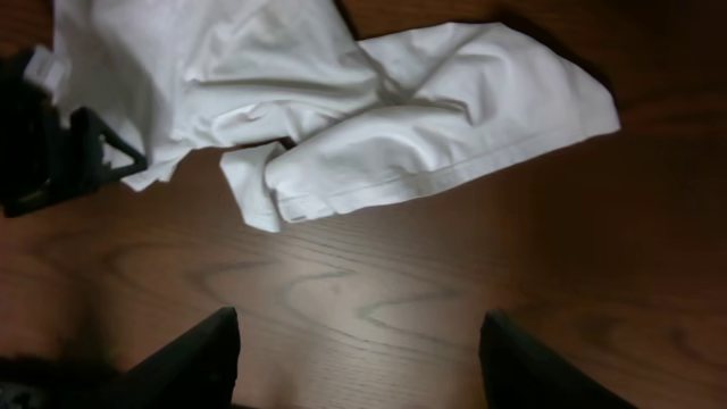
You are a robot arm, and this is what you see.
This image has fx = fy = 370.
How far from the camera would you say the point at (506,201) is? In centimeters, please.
35.5 centimeters
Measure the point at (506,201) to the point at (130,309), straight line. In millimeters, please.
444 millimeters
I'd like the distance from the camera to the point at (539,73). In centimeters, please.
30.1 centimeters
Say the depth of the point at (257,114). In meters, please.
0.342 meters
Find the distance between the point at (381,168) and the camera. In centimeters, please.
31.0 centimeters
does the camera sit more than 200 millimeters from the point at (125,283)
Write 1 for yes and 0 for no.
1
